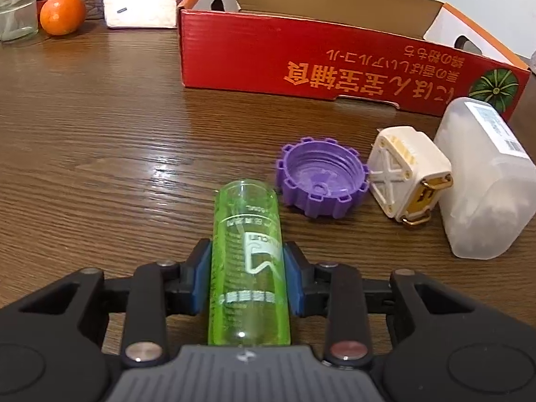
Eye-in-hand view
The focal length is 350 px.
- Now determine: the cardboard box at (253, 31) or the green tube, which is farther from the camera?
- the cardboard box
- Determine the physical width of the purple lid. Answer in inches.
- 2 in
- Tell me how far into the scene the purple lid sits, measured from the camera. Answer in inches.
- 8 in
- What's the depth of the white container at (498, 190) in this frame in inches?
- 6 in
